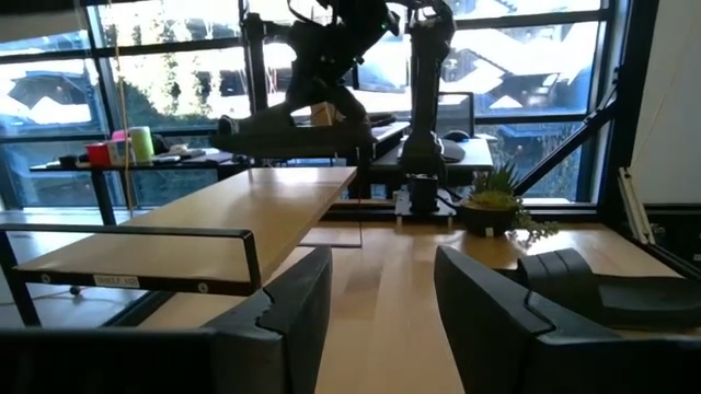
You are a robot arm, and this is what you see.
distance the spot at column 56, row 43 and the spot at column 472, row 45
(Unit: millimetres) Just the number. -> 3470
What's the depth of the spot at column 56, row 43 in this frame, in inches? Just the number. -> 119.2
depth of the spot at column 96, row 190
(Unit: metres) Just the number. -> 2.478
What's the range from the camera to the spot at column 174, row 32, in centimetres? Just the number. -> 287.9
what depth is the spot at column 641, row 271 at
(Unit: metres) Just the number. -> 0.518
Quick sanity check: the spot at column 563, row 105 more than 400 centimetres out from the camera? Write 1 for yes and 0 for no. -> 0
